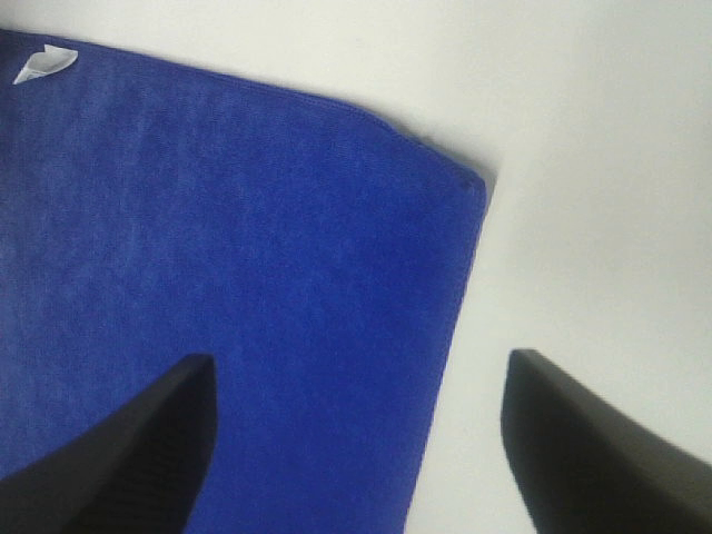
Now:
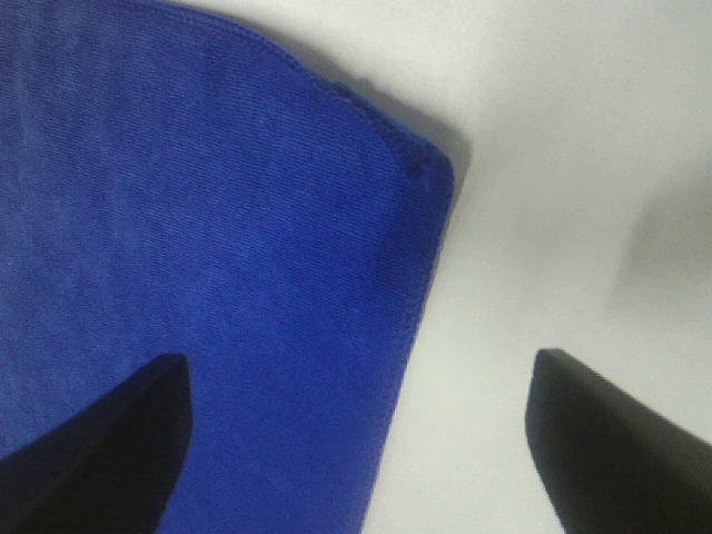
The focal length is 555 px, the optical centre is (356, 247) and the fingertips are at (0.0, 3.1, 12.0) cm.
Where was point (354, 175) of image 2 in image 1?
[419, 196]
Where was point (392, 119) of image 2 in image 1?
[448, 157]
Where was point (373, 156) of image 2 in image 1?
[433, 183]
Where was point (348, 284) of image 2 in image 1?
[414, 272]
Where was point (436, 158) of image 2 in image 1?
[477, 179]
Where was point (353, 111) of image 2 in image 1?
[421, 154]
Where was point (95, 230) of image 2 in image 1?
[226, 246]
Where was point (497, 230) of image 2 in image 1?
[516, 228]
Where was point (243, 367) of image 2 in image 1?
[332, 343]
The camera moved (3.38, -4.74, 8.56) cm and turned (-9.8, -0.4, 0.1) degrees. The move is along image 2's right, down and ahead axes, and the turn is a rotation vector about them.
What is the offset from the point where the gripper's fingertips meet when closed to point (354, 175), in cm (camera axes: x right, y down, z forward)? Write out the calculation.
Match in image 1: (419, 196)
Lens distortion: small
With the camera's turn undone = (419, 196) rotated by (9.8, 0.4, -0.1) degrees = (425, 98)
Parallax in y = 98 − 175 = -77 px
Pixels from centre = 98 − 247 = -149 px
Depth = (focal length × move down − pixels from centre × move ahead) / parallax = (555 × (-4.74) − (-149) × 8.56) / (-77) = (-2630.7 − (-1275.44)) / (-77) = -1355.26 / (-77) = 17.6 cm
Right of the camera = (x − centre x) × depth / focal length = (354 − 356) × 17.6 / 555 = -0.1 cm
Down from the camera = (y − centre y) × depth / focal length = (175 − 247) × 17.6 / 555 = -2.3 cm
From the fingertips = (right, down, depth) − fingertips = (-0.1, -2.3, 17.6) − (0.0, 3.1, 12.0) = (-0.1, -5.4, 5.6) cm
Is that point where the fingertips would close? no
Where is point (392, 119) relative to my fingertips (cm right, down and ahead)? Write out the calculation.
Match in image 1: (448, 157)
Lens distortion: small
With the camera's turn undone = (448, 157) rotated by (9.8, 0.4, -0.1) degrees = (456, 55)
Parallax in x = 456 − 392 = 64 px
Pixels from centre = 456 − 356 = 100 px
Depth = (focal length × move right − pixels from centre × move ahead) / parallax = (555 × 3.38 − 100 × 8.56) / 64 = (1875.9 − 856) / 64 = 1019.9 / 64 = 15.9 cm
Right of the camera = (x − centre x) × depth / focal length = (392 − 356) × 15.9 / 555 = 1.0 cm
Down from the camera = (y − centre y) × depth / focal length = (119 − 247) × 15.9 / 555 = -3.7 cm
From the fingertips = (right, down, depth) − fingertips = (1.0, -3.7, 15.9) − (0.0, 3.1, 12.0) = (1.0, -6.8, 3.9) cm
Is that point where the fingertips would close? no
